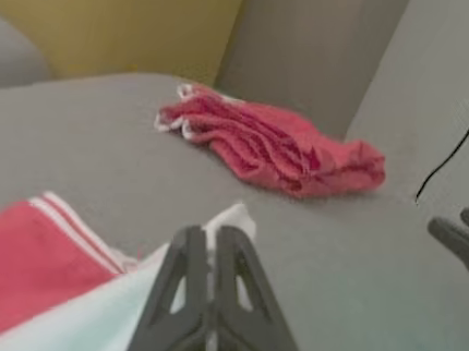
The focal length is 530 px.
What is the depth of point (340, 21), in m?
0.823
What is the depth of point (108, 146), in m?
0.418
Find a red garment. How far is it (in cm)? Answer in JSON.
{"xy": [281, 157], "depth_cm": 43.2}
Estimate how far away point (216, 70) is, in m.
0.927
